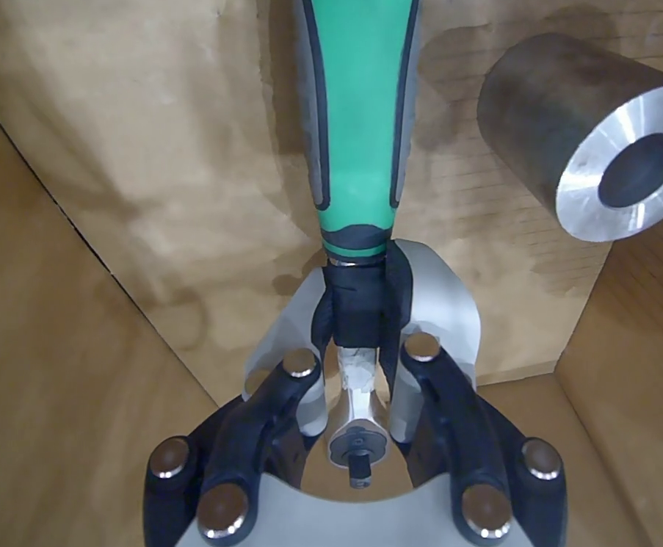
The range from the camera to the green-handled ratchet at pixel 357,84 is 75 millimeters.
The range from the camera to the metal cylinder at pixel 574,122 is 72 millimeters.
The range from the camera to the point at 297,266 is 156 millimeters.
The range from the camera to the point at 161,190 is 129 millimeters.
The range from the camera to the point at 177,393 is 188 millimeters.
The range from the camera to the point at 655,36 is 89 millimeters.
